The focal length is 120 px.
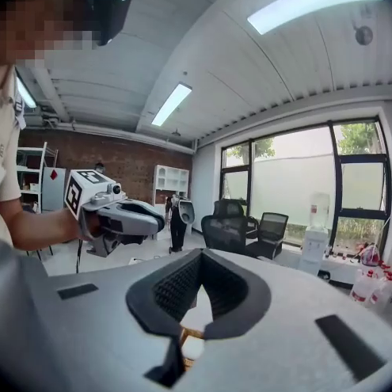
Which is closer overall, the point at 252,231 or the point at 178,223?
the point at 252,231

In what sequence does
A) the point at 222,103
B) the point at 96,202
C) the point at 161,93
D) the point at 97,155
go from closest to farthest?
the point at 96,202, the point at 161,93, the point at 222,103, the point at 97,155

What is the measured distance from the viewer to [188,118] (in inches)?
96.23

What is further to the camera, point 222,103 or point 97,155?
point 97,155

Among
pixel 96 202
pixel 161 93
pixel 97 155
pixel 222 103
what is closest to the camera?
pixel 96 202

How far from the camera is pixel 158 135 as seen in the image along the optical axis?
330.1 cm

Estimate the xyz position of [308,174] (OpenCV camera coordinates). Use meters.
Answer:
(2.011, -0.362, 1.606)

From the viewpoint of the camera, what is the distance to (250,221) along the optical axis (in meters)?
2.36

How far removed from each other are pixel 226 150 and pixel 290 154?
5.709ft

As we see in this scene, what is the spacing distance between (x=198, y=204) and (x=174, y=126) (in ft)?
7.71

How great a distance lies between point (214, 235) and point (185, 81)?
84.97 inches

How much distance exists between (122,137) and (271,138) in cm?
357.2

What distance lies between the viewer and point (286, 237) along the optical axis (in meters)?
1.92

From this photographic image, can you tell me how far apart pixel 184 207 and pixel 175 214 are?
0.26 m

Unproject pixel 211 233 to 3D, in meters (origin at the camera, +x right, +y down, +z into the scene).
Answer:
(0.142, 0.347, 1.056)

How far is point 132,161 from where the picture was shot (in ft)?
9.81

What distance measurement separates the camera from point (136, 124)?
2661 millimetres

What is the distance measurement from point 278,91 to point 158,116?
207.6 cm

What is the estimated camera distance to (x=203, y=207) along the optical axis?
3.52 metres

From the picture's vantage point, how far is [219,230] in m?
1.08

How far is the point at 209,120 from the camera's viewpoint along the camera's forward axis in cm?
244.1

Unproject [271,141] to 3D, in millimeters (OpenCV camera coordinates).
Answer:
(1649, -1166, 2158)

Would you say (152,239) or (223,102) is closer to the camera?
(223,102)
